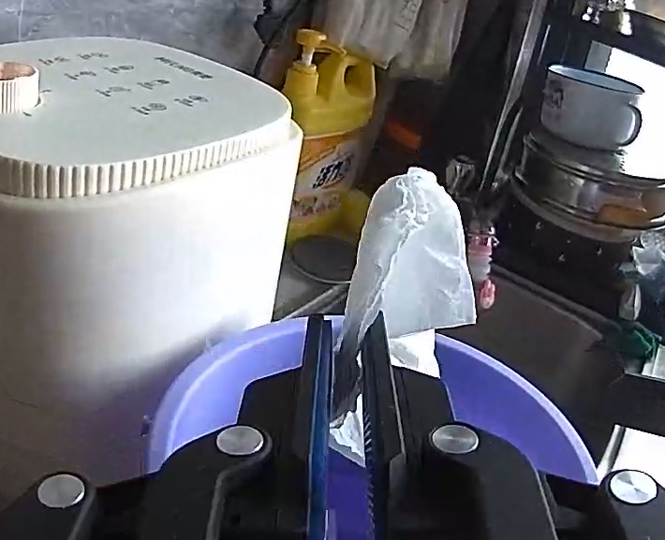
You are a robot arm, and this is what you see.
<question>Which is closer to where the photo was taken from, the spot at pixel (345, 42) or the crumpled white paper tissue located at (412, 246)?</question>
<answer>the crumpled white paper tissue located at (412, 246)</answer>
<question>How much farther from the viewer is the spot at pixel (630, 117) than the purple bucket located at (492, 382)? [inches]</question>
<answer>approx. 13.8 inches</answer>
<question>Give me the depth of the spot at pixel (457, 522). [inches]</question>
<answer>approx. 2.9 inches</answer>
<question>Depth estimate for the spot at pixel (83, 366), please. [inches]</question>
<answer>approx. 9.3 inches</answer>
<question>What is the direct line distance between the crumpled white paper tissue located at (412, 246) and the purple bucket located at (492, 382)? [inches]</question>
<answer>approx. 7.1 inches</answer>
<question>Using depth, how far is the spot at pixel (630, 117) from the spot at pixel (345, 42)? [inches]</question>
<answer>approx. 14.9 inches</answer>
